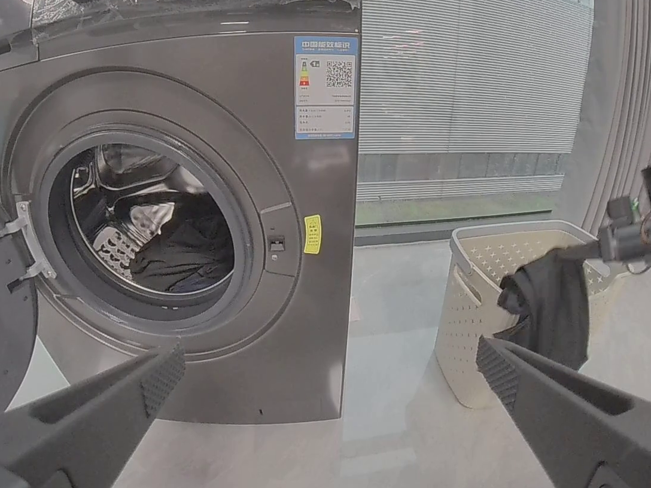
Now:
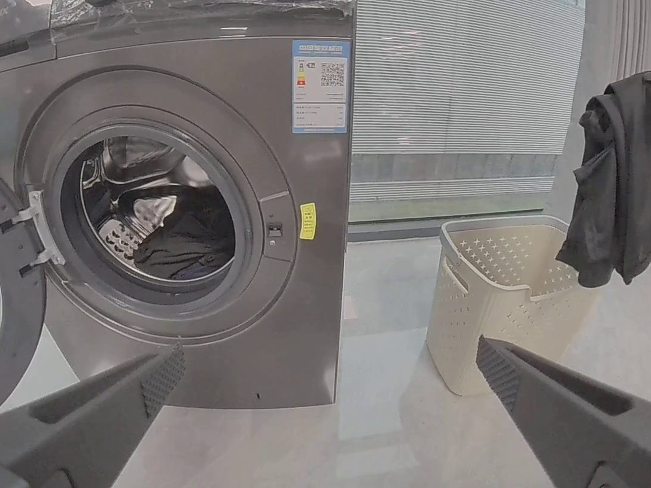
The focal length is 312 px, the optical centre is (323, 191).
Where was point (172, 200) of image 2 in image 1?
[170, 206]
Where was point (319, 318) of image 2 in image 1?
[325, 334]
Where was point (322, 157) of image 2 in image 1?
[327, 164]
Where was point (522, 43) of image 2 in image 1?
[530, 41]
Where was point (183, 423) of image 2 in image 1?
[183, 439]
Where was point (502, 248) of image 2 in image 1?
[513, 254]
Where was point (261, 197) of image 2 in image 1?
[262, 209]
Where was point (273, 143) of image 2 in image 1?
[274, 150]
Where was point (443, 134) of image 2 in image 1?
[450, 135]
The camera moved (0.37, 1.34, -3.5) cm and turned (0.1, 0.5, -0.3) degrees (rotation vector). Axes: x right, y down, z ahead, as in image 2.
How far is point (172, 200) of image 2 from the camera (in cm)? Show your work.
Same point in image 1: (170, 206)
Lens distortion: too large to triangulate
Depth ≈ 69.9 cm
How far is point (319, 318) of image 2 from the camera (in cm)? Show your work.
Same point in image 1: (325, 334)
Lens distortion: too large to triangulate
Depth ≈ 49.3 cm
